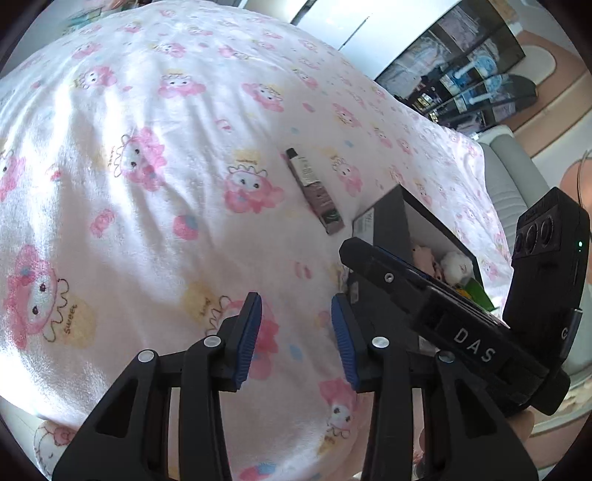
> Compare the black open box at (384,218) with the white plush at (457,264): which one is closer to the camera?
The black open box
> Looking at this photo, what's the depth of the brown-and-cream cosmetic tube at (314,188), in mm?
325 millimetres
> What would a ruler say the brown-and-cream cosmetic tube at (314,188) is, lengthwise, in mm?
148 millimetres
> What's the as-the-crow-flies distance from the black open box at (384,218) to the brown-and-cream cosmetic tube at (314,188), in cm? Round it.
11 centimetres
